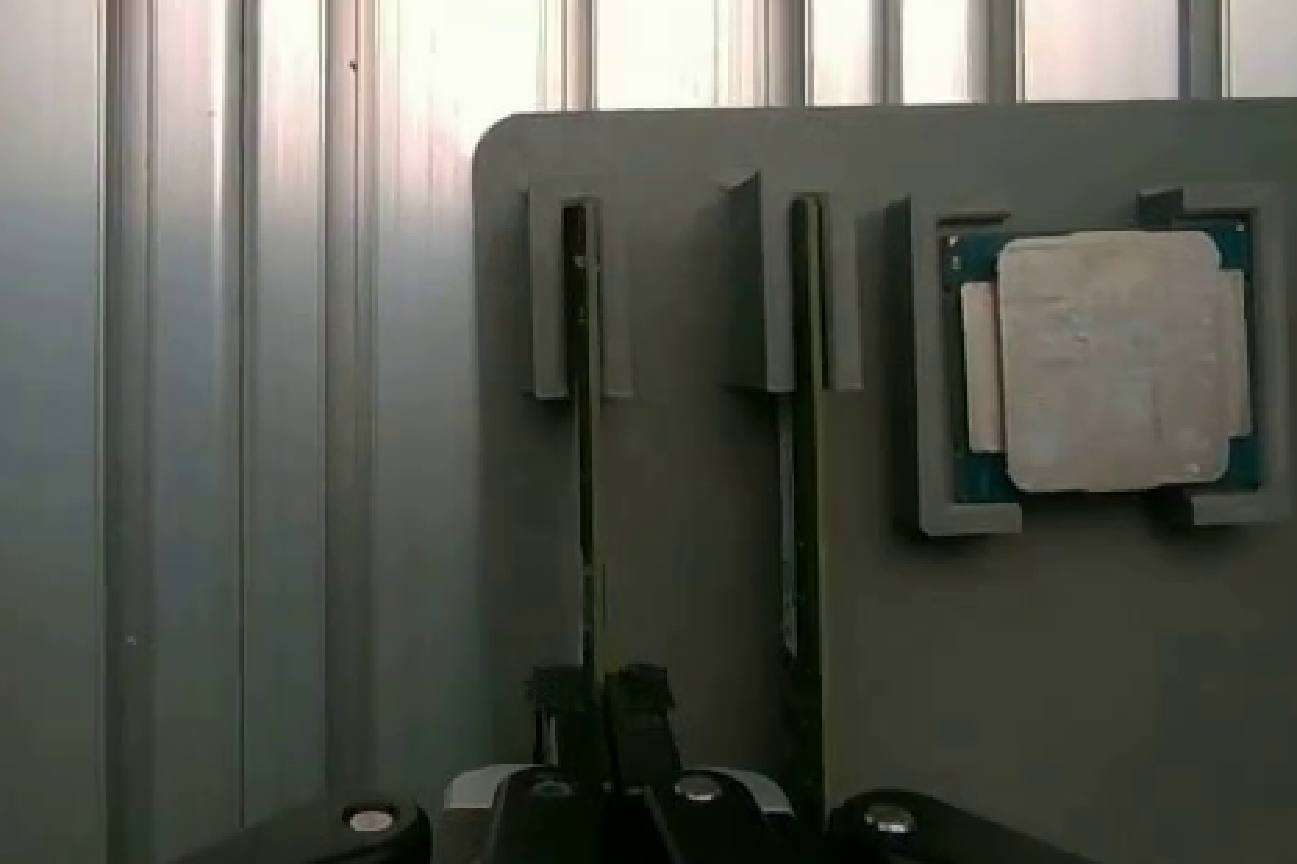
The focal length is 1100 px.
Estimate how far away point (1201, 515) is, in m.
0.185
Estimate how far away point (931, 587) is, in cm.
19.4
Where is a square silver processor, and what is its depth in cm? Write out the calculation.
Pixel: (1109, 387)
Edges: (969, 366), (1246, 356)
Size in pixels = sqrt((1246 - 969)^2 + (366 - 356)^2) = 277 px
Real size ≈ 4.8 cm
Distance = focal length * real size / size in pixels = 1100 * 4.8 / 277 = 19.1 cm
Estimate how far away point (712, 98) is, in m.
0.201
